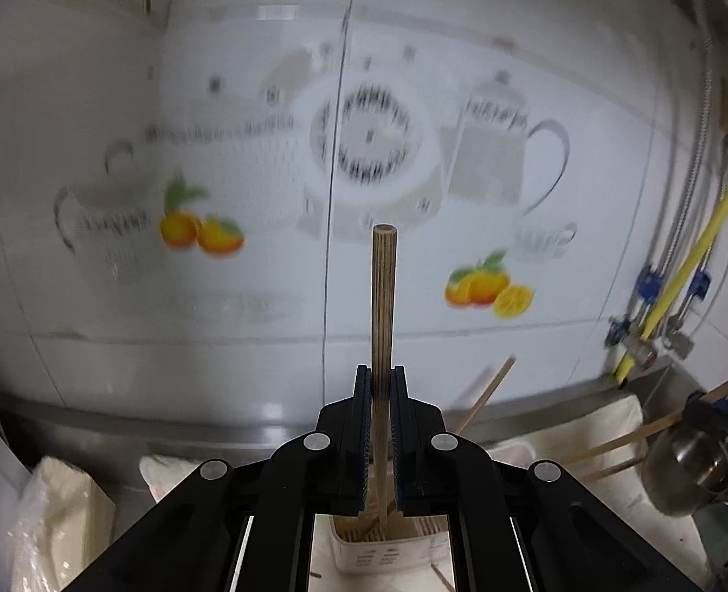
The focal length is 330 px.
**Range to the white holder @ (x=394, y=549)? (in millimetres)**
Approximately 210 mm

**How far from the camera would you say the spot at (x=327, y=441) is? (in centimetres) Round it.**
Approximately 8 cm

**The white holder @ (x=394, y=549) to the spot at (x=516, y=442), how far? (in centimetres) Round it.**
Approximately 24 cm

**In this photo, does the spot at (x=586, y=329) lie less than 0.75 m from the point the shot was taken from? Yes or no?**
Yes

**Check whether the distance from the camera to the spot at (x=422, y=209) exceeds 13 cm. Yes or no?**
Yes

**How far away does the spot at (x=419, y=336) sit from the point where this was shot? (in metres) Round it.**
Approximately 0.30 m

